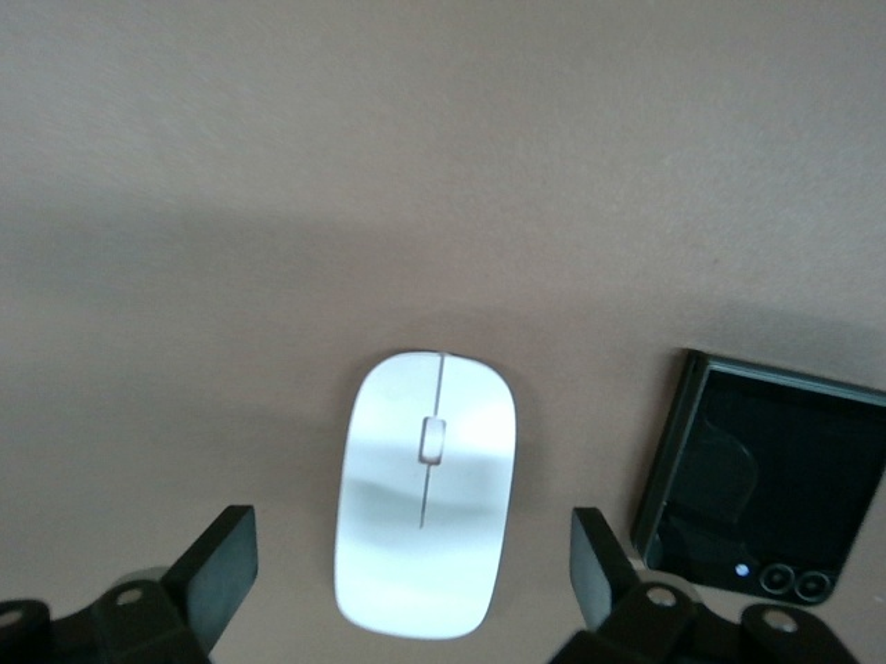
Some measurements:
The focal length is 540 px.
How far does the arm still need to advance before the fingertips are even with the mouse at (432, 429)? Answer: 1.3 cm
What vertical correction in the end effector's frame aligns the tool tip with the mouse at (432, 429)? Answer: 3.1 cm up
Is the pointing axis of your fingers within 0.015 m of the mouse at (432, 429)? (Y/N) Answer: N
